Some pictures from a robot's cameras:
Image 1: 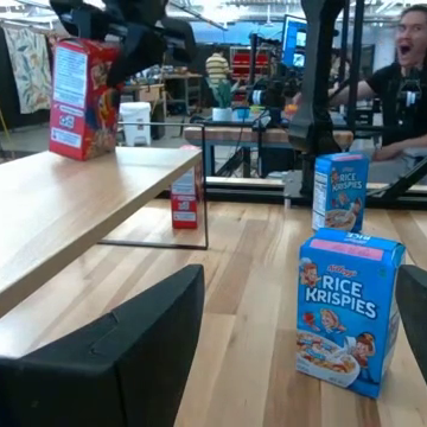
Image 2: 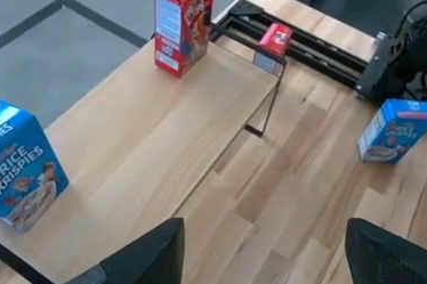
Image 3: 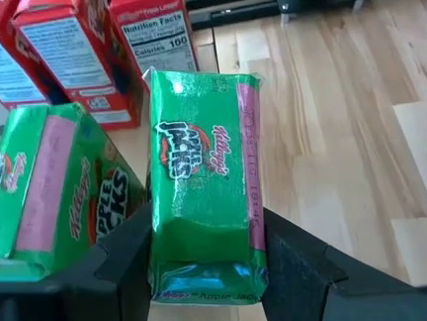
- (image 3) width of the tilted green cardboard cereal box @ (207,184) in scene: 1.2 inches
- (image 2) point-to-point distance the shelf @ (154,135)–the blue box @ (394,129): 15.2 inches
